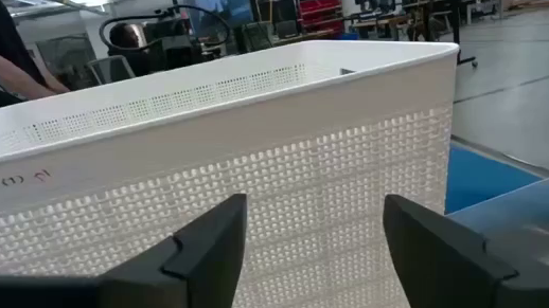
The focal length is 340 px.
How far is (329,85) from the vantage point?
0.135 m

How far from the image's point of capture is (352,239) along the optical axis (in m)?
0.169

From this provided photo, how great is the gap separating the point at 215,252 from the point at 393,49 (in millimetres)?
193

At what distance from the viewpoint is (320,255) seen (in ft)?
0.555

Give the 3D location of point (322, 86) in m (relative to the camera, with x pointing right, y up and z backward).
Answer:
(0.019, 0.027, -0.134)

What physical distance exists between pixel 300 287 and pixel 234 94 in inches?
11.58

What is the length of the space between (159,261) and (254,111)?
0.081 m

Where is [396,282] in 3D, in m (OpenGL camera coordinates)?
(0.066, -0.069, -0.184)

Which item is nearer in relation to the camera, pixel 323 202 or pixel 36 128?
pixel 323 202

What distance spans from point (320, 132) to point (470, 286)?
0.090 m

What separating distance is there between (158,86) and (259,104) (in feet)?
1.010

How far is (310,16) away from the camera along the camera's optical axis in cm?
478.2

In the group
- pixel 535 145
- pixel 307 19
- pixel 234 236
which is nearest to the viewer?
pixel 234 236

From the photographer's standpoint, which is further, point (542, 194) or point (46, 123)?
point (46, 123)

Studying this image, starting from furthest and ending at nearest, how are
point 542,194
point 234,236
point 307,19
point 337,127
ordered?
point 307,19 > point 542,194 > point 337,127 > point 234,236

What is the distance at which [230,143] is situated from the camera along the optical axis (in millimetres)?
139

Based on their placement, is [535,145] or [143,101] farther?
[535,145]

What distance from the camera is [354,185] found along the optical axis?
0.158m

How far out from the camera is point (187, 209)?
14.6 centimetres

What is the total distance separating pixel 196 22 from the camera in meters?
1.501

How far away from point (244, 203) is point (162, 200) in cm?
5.7

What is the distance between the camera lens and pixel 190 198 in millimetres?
145

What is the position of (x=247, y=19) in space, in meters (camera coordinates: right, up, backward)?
(-0.083, 0.416, -1.055)
